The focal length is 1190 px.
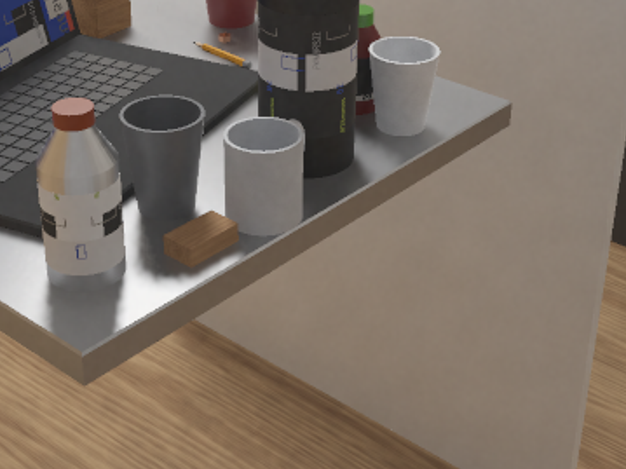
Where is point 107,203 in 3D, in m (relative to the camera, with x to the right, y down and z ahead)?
(-0.152, -0.024, 0.881)

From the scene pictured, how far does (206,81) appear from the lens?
3.966 ft

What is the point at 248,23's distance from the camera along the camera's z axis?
136.8cm

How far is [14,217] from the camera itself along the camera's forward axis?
97.8cm

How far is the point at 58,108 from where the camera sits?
0.86 meters

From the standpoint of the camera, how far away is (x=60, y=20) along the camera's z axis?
4.193 feet

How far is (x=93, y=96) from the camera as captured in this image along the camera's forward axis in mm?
1171

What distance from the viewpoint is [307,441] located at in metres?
1.91

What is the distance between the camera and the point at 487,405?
69.61 inches

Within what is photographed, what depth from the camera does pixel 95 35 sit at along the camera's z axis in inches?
52.28

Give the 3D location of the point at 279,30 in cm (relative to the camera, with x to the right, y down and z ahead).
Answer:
(-2.8, -17.2, 99.5)
